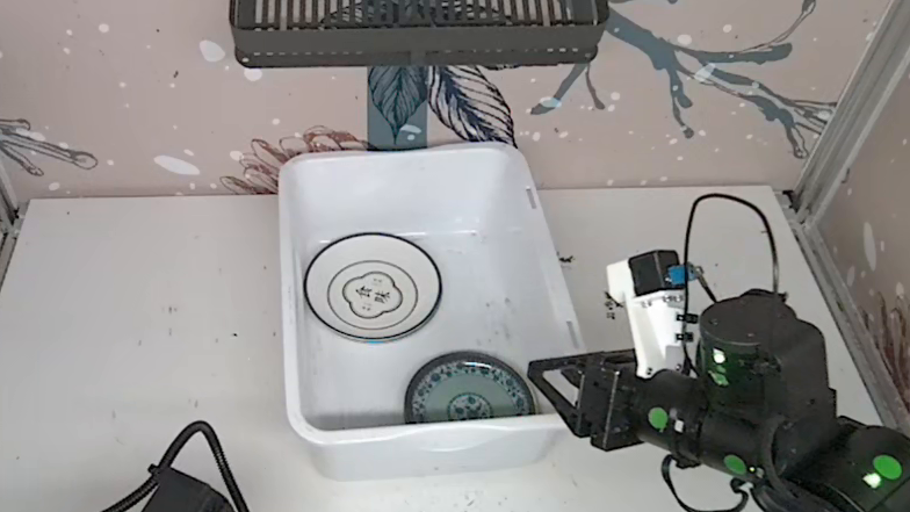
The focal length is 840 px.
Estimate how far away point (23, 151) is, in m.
1.204
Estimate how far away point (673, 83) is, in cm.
114.0
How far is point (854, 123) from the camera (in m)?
1.146
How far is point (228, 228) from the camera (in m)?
1.226
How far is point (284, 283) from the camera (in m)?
0.956
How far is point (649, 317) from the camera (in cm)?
63.2
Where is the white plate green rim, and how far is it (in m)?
(362, 286), 1.111 m
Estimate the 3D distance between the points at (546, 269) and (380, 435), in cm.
28.8
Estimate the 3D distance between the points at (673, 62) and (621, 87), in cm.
7.3
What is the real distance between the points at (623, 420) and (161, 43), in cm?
75.8
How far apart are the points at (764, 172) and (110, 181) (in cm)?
95.6
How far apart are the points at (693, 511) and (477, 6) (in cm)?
70.1
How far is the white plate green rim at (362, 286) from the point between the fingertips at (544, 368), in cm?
43.2
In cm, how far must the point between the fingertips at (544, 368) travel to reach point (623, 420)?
10.3
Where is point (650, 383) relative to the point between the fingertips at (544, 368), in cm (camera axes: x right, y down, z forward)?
5.6, 0.0, -9.7
